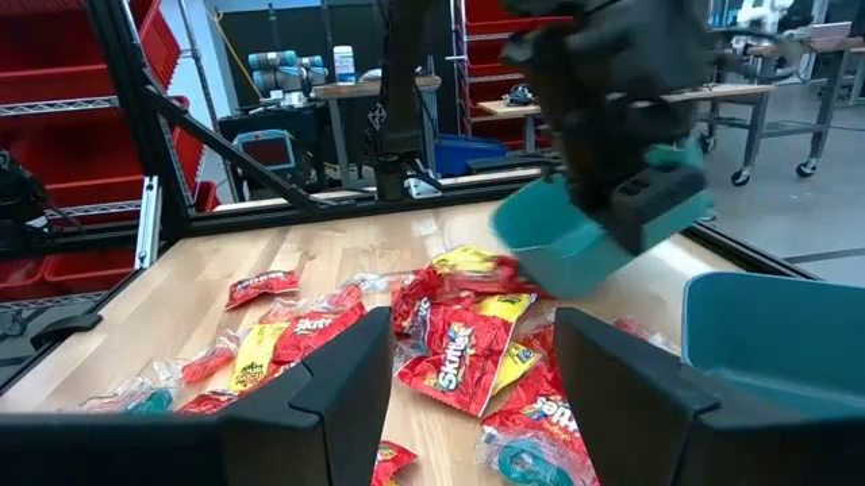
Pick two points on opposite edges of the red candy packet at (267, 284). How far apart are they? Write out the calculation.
Physical size ≈ 7.7 cm
Opposite edges: (228, 296), (296, 277)
Apparent size = √((296 - 228)² + (296 - 277)²) = 71 px
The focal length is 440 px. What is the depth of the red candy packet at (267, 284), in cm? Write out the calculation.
Depth = focal length · physical size / apparent size = 440 · 7.7 / 71 = 47.7 cm
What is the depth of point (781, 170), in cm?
294.0
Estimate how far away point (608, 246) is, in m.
0.38
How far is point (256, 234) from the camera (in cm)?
71.1
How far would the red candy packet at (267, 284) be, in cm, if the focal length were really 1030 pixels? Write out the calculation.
Depth = focal length · physical size / apparent size = 1030 · 7.7 / 71 = 111.7 cm
